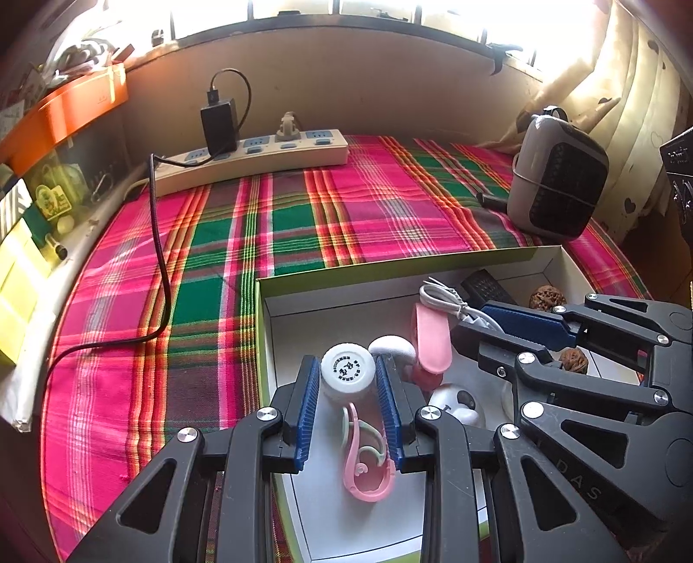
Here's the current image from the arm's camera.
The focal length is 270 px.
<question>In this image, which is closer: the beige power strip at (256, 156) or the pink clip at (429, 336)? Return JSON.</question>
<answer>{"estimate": "pink clip"}</answer>
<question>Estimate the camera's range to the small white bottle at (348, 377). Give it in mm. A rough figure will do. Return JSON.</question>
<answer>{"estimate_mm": 119}</answer>
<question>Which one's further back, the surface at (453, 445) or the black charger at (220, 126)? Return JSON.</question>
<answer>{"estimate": "black charger at (220, 126)"}</answer>
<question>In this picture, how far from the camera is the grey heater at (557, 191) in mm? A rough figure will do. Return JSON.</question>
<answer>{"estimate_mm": 185}</answer>
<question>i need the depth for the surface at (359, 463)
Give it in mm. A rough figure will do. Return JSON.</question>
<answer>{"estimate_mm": 97}</answer>
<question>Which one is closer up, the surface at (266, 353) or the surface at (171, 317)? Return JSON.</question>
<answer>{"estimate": "surface at (266, 353)"}</answer>
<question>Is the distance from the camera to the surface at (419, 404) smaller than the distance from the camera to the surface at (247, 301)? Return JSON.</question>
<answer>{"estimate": true}</answer>
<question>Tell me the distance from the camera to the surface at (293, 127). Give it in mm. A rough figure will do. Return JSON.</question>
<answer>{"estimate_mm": 288}</answer>
